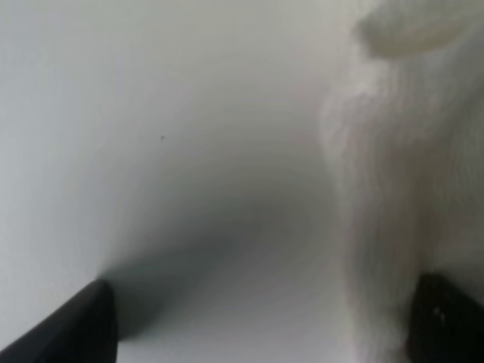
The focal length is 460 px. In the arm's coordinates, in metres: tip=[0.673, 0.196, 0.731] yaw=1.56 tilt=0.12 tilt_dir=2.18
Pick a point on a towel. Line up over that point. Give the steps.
Towel: pixel (393, 197)
Where the gripper would land: (258, 295)
Offset right in the image ≈ 0.032 m
Offset up in the image ≈ 0.029 m
Image right, in the arm's axes = (cos(yaw), sin(yaw)) = (cos(1.56), sin(1.56)) = (0.011, 1.000)
Image up, in the arm's axes = (-sin(yaw), cos(yaw)) = (-1.000, 0.011)
Move = offset right * image right + offset up * image up = 0.032 * (0.011, 1.000) + 0.029 * (-1.000, 0.011) = (-0.029, 0.032) m
Target = tip + move = (0.673, 0.196) + (-0.029, 0.032) = (0.644, 0.228) m
Length of the move = sqrt((-0.029)^2 + 0.032^2) = 0.043 m
Lined up before the move (within 0.02 m)? 0.043 >= 0.02, so no
